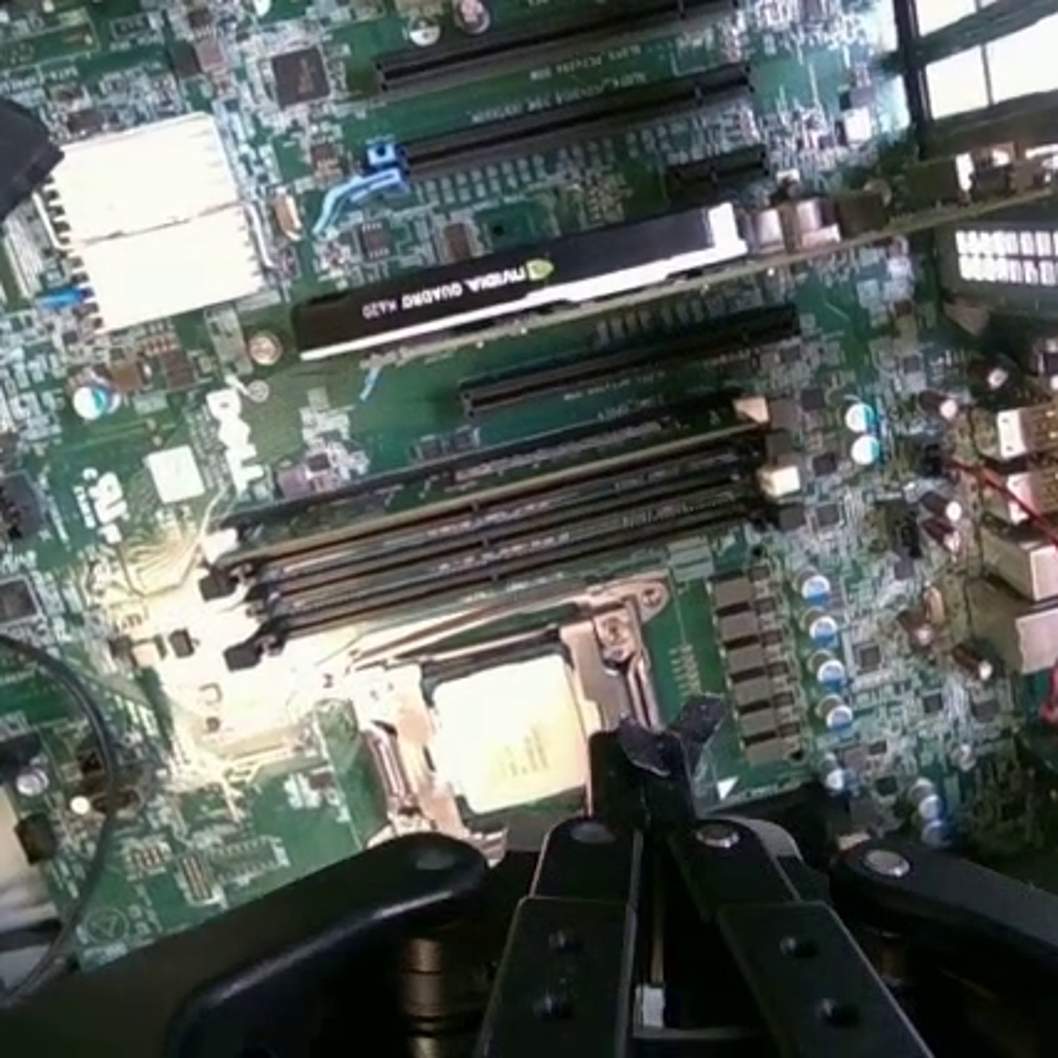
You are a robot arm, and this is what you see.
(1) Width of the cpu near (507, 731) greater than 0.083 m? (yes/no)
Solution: No.
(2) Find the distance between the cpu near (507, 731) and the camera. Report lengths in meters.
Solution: 0.273
